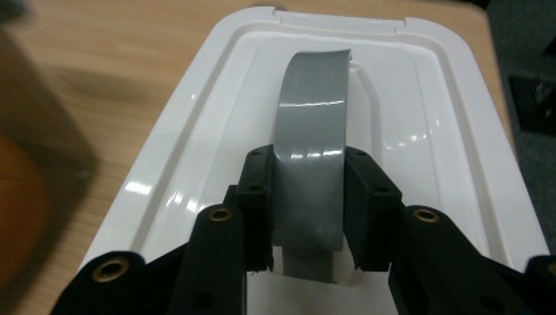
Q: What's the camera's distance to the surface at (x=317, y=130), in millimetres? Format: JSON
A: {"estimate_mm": 111}
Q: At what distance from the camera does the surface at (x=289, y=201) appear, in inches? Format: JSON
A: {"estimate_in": 4.2}
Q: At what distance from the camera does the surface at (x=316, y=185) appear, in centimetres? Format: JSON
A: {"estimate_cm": 10.2}
